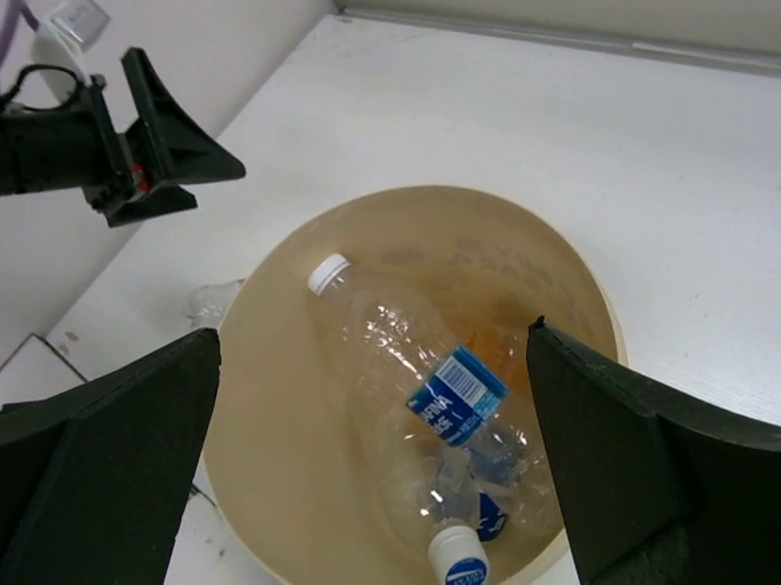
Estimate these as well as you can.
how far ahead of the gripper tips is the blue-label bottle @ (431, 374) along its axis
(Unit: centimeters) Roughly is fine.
8
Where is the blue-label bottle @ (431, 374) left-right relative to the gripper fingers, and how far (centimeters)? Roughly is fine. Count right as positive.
+3
